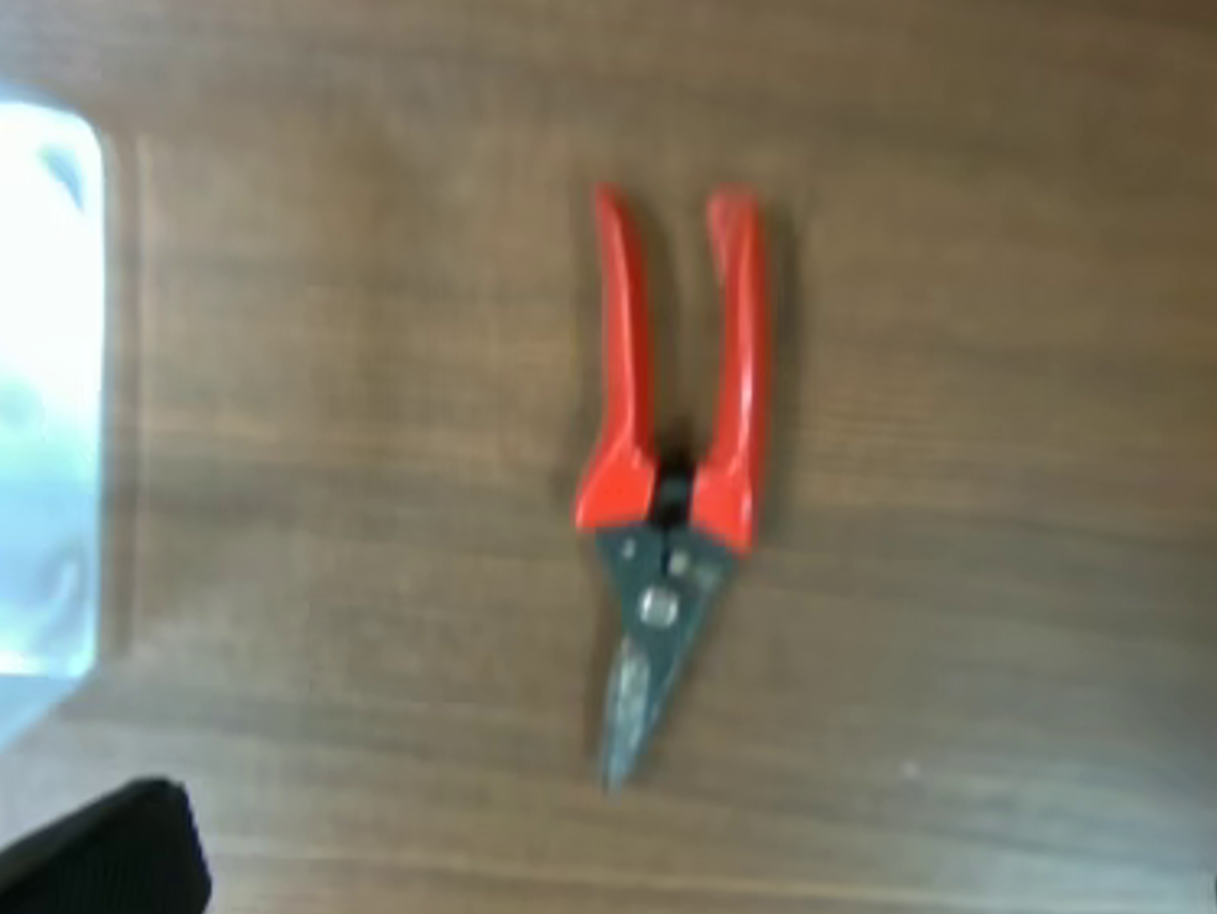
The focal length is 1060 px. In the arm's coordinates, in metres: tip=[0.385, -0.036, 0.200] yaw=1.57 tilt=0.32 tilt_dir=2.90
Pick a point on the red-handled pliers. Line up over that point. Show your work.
Red-handled pliers: pixel (665, 509)
Spot straight below the gripper: (662, 491)
Error right in the picture ≈ 0.000 m
Error up in the picture ≈ -0.005 m
Picture right, in the arm's axes = (cos(yaw), sin(yaw)) = (cos(1.57), sin(1.57)) = (0.001, 1.000)
Picture up, in the arm's axes = (-sin(yaw), cos(yaw)) = (-1.000, 0.001)
Move = error right × picture right + error up × picture up = 0.000 × (0.001, 1.000) + (-0.005) × (-1.000, 0.001) = (0.005, 0.000) m
Goal = tip + move = (0.385, -0.036) + (0.005, 0.000) = (0.390, -0.036) m
Distance to move = √(0.005² + 0.000²) = 0.005 m
Lined up before the move (within 0.02 m)? 0.005 < 0.02, so yes
